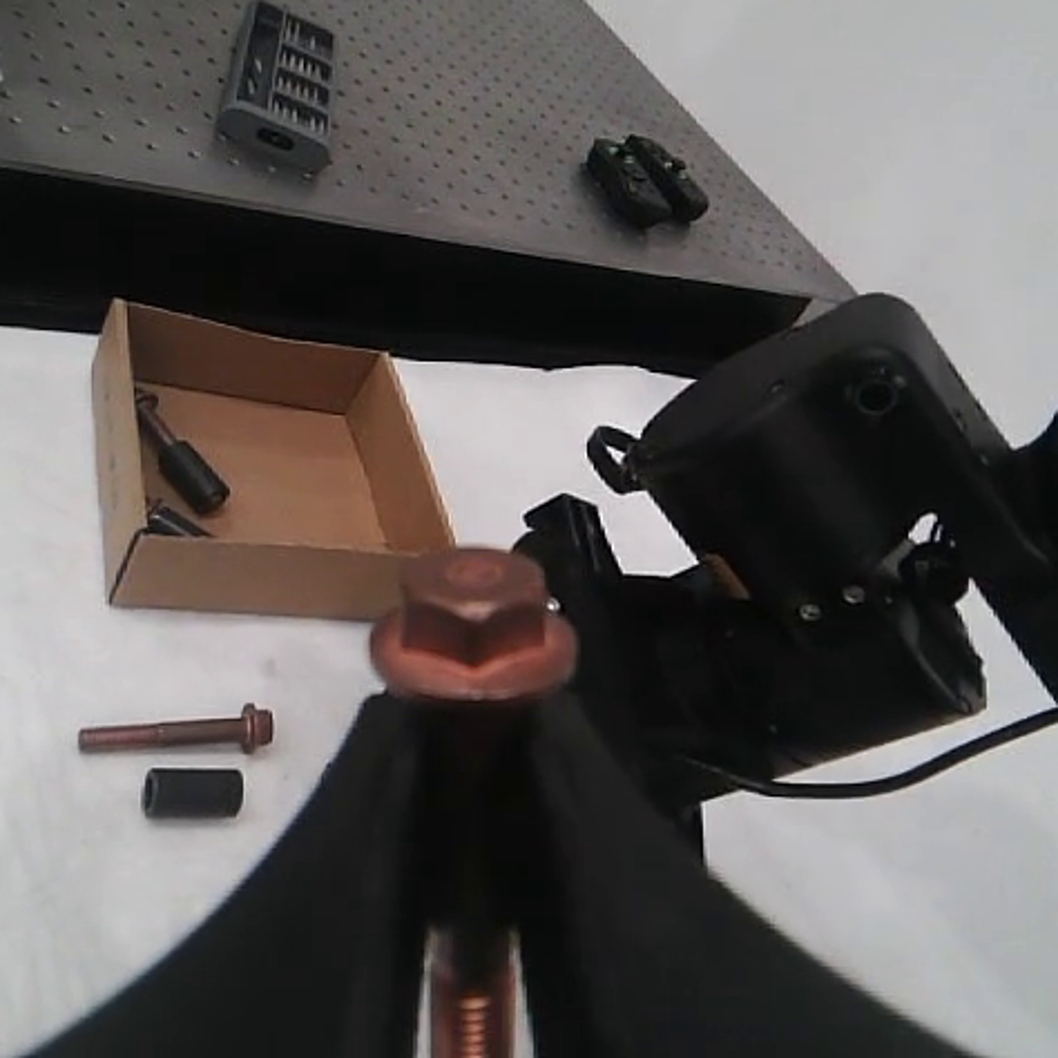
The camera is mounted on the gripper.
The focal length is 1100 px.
<question>Width of the cardboard box please.</question>
<answer>15.6 centimeters.</answer>
<question>What's the camera's distance to the cardboard box?</question>
<answer>47.1 centimeters.</answer>
<question>The copper bolt — depth?</question>
<answer>10.0 centimeters.</answer>
